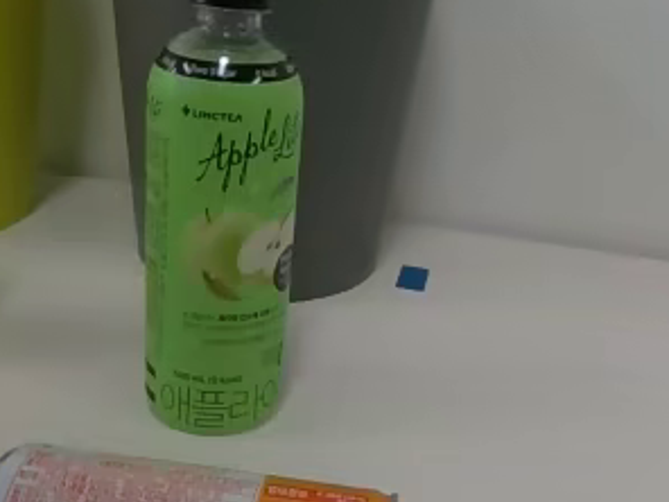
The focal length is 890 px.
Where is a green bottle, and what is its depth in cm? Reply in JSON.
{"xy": [224, 120], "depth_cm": 33.9}
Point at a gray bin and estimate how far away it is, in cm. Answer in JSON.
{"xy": [353, 5], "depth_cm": 46.2}
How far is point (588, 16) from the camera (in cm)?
61.1
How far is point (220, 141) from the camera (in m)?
0.34
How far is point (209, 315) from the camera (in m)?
0.37
